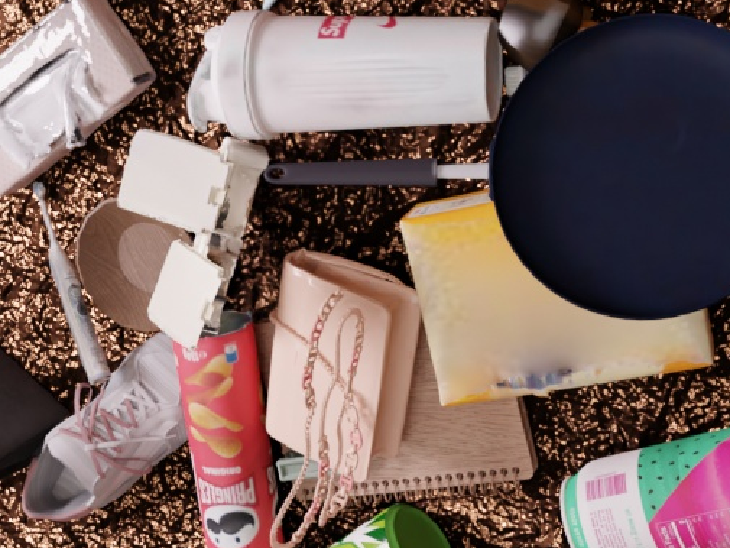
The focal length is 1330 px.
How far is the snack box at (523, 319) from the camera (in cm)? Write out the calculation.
Edges: (420, 309), (706, 311)
Real size across the view ≈ 20.3 cm
Size in the image = √((706 - 420)² + (311 - 309)²) = 286 px
Depth = focal length · real size / size in the image = 1330 · 20.3 / 286 = 94.4 cm
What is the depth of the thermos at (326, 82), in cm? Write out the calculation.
Edges: (193, 74), (503, 74)
Real size across the view ≈ 22.5 cm
Size in the image = 503 - 193 = 310 px
Depth = focal length · real size / size in the image = 1330 · 22.5 / 310 = 96.5 cm
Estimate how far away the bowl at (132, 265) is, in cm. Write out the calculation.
Edges: (151, 218), (115, 322)
Real size across the view ≈ 9.3 cm
Size in the image = √((151 - 115)² + (322 - 218)²) = 110 px
Depth = focal length · real size / size in the image = 1330 · 9.3 / 110 = 112.4 cm
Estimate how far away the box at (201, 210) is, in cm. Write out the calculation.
Edges: (240, 139), (177, 342)
Real size across the view ≈ 15.6 cm
Size in the image = √((240 - 177)² + (342 - 139)²) = 213 px
Depth = focal length · real size / size in the image = 1330 · 15.6 / 213 = 97.4 cm
